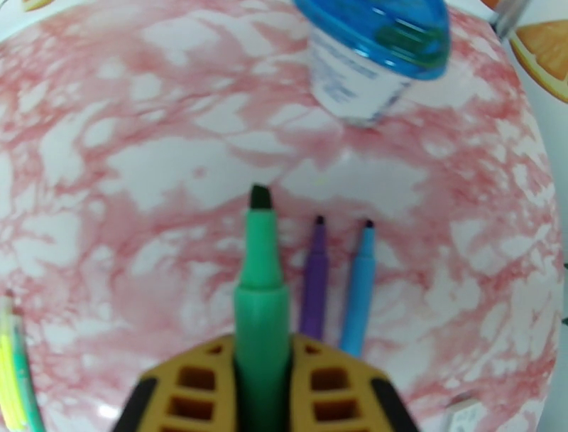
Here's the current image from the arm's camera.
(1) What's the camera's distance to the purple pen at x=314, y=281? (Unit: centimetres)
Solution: 17
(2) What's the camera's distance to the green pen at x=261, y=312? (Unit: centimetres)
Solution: 7
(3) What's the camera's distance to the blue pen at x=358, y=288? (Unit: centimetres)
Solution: 17
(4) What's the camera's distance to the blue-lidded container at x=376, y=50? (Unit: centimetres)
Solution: 12
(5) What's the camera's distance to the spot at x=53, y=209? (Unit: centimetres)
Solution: 20
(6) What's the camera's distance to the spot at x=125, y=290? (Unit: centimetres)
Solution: 18
